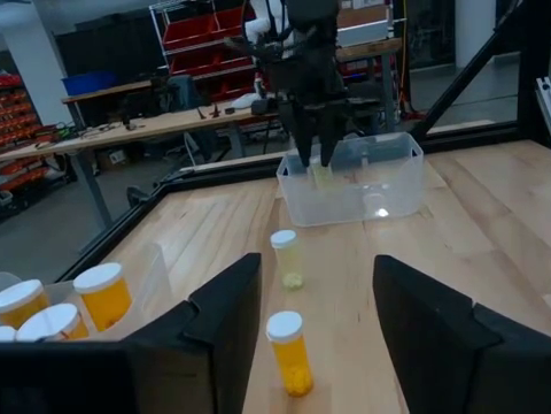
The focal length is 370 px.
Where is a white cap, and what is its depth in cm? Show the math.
Position in the image: (284, 329)
Edges: (266, 327), (301, 327)
Apparent span = 301 − 266 = 35 px
Physical span ≈ 2.5 cm
Distance = focal length × physical span ÷ apparent span = 370 × 2.5 ÷ 35 = 26.4 cm
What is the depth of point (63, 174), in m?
4.650
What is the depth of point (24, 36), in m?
4.434
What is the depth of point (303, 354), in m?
0.272
